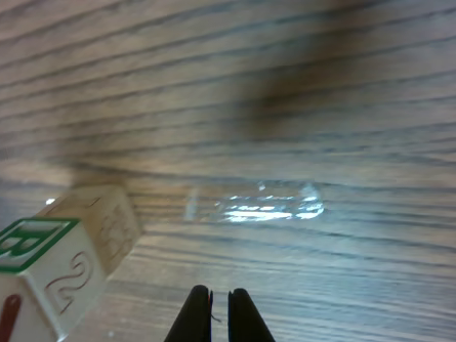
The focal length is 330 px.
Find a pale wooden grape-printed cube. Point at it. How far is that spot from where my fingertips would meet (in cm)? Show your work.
Where the fingertips would meet: pixel (228, 305), depth ≈ 9.5 cm
Pale wooden grape-printed cube: pixel (40, 251), depth ≈ 10.3 cm
Forward = object depth - fingertip depth = 10.3 - 9.5 = 0.8 cm
Right of the fingertips ≈ -5.9 cm
Down from the fingertips ≈ -1.4 cm
Total distance = √(forward² + right² + down²) = √(0.8² + (-5.9)² + (-1.4)²) = 6.1 cm
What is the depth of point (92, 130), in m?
0.136
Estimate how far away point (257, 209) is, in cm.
13.5
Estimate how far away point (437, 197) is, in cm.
11.4
